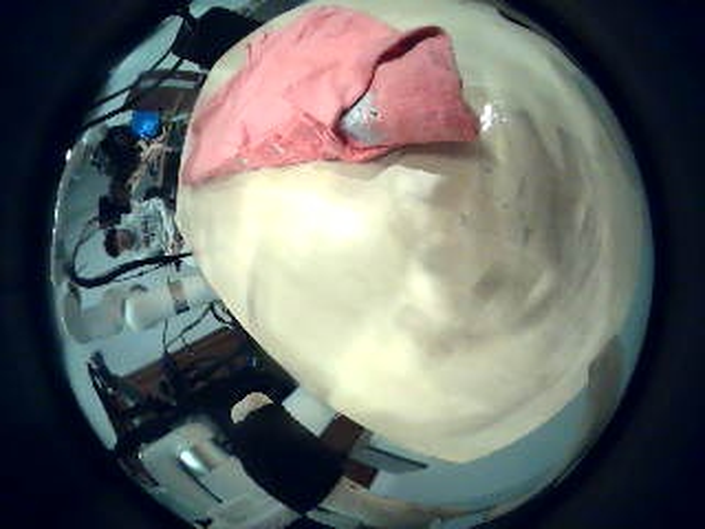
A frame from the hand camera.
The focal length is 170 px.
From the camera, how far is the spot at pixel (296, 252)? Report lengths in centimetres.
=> Its depth is about 18.2 centimetres.
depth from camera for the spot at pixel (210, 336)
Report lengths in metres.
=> 1.249 metres.
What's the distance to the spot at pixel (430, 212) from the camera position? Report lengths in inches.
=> It's about 4.4 inches away.
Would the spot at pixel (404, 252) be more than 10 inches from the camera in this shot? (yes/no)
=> no
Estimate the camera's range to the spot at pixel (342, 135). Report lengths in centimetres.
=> Around 9.4 centimetres.
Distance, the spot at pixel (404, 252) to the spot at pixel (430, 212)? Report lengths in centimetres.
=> About 3.6 centimetres, straight-line.
